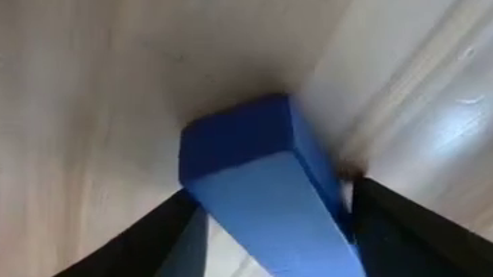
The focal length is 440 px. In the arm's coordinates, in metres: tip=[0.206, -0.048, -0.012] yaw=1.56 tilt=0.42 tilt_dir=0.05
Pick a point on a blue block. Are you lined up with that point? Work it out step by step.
Blue block: pixel (276, 202)
Going straight down, the gripper lands at: (286, 196)
Offset right in the image: about -0.004 m
Offset up in the image: about 0.013 m
Image right, in the arm's axes = (cos(yaw), sin(yaw)) = (cos(1.56), sin(1.56)) = (0.011, 1.000)
Image up, in the arm's axes = (-sin(yaw), cos(yaw)) = (-1.000, 0.011)
Move = offset right * image right + offset up * image up = -0.004 * (0.011, 1.000) + 0.013 * (-1.000, 0.011) = (-0.013, -0.004) m
New position = tip + move = (0.206, -0.048) + (-0.013, -0.004) = (0.193, -0.052) m
Distance to move = sqrt((-0.013)^2 + (-0.004)^2) = 0.014 m
Lined up (within 0.02 m)? 0.014 < 0.02, so yes
